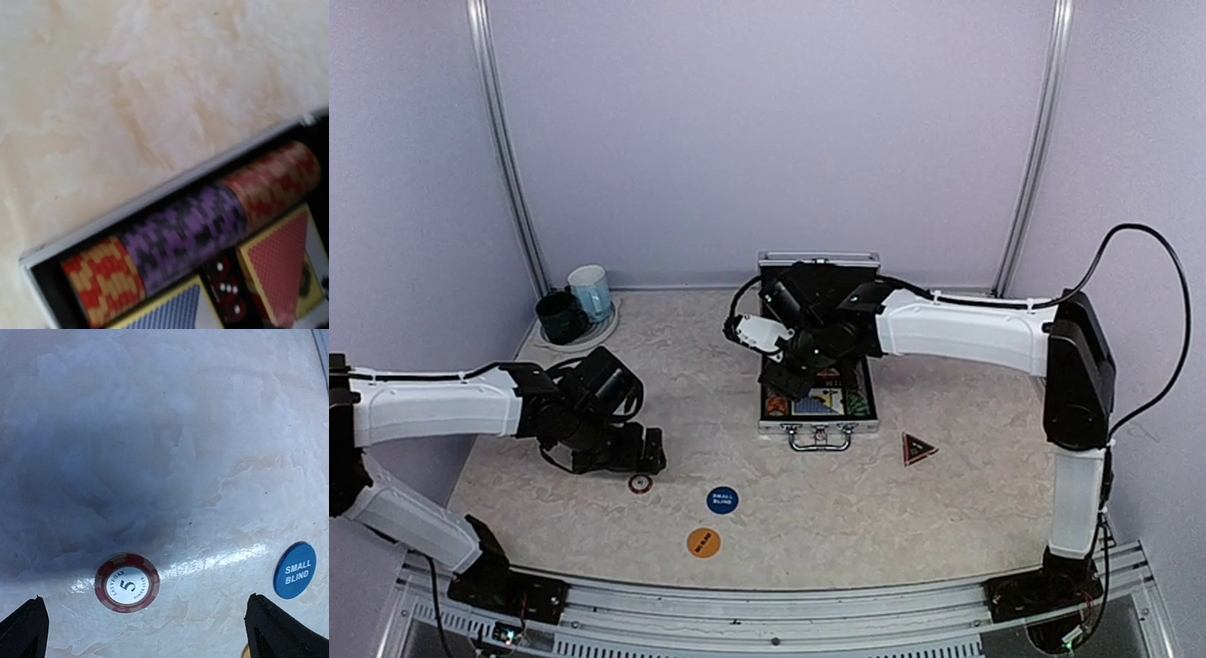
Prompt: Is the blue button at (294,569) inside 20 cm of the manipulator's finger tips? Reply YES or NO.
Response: YES.

